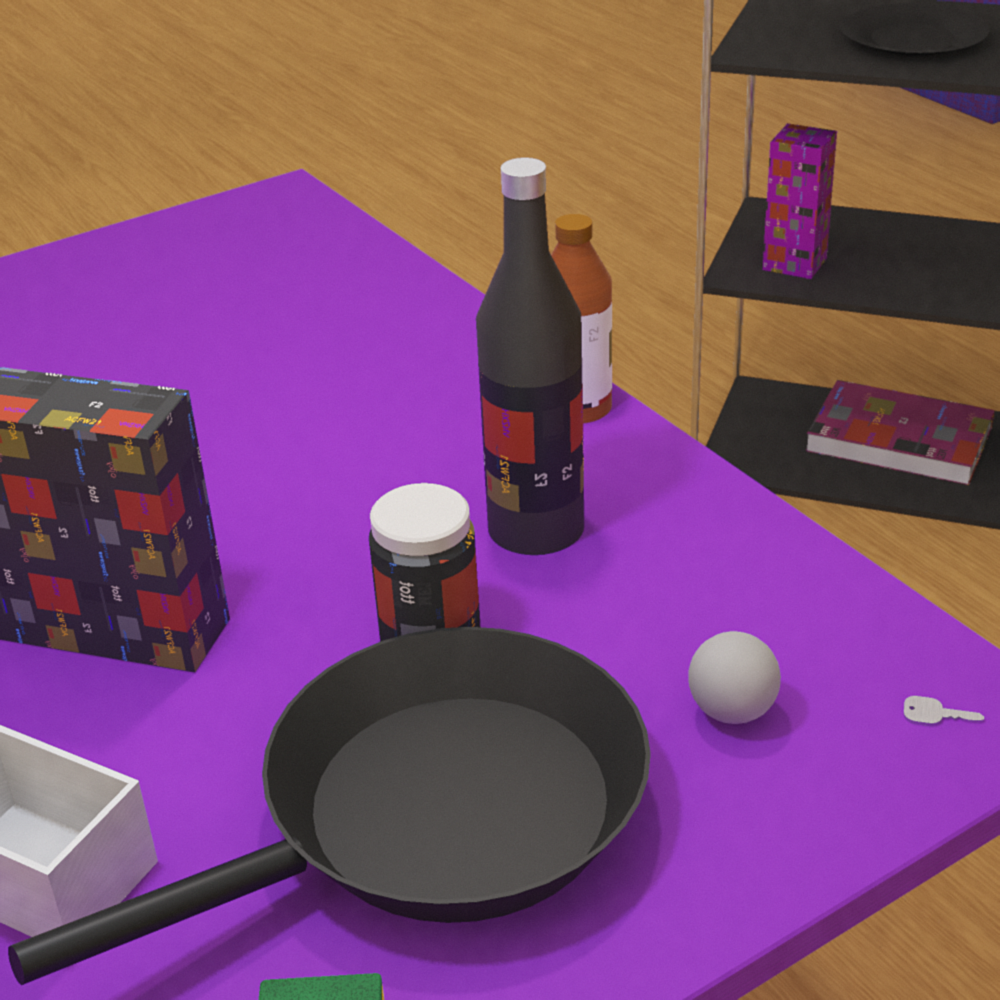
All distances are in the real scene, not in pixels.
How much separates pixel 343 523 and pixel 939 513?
125.6 cm

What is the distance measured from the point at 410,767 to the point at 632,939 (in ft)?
0.638

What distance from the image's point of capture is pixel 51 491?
42.15 inches

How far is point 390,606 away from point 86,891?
0.281m

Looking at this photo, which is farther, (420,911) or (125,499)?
(125,499)

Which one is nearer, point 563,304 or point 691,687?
point 691,687

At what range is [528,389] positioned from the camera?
1.143m

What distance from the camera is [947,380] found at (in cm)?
259.2

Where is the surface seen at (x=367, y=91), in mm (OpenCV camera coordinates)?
(-307, -946, 3725)

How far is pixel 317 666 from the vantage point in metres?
1.135

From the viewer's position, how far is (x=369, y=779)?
3.402ft

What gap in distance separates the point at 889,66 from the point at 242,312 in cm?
91.5

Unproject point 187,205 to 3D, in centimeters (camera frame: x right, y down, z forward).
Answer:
(-34.4, -32.4, 177.1)

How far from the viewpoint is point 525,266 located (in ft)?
3.643

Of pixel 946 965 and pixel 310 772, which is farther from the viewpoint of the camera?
pixel 946 965

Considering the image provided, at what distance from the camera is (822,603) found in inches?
46.00

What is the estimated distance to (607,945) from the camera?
92.6cm
